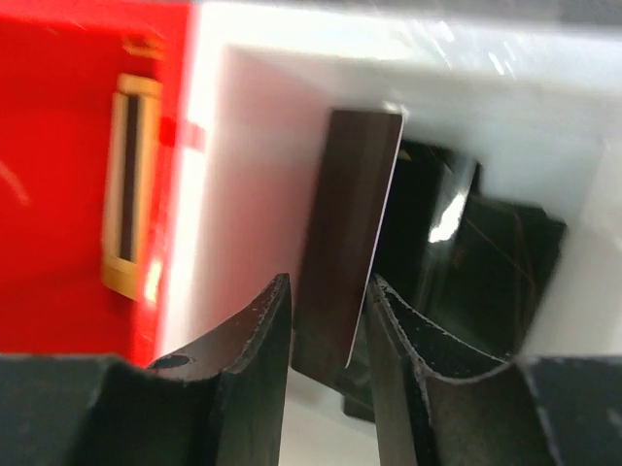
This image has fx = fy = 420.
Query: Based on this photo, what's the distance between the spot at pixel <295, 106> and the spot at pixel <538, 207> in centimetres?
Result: 9.1 cm
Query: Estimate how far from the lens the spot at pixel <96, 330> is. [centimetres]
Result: 23.5 cm
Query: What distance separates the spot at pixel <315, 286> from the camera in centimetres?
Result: 17.8 cm
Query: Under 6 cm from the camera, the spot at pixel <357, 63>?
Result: Nope
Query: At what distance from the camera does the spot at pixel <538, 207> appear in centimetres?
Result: 14.2 cm
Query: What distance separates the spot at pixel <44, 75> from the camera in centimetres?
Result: 18.1 cm
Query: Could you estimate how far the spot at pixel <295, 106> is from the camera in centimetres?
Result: 14.0 cm
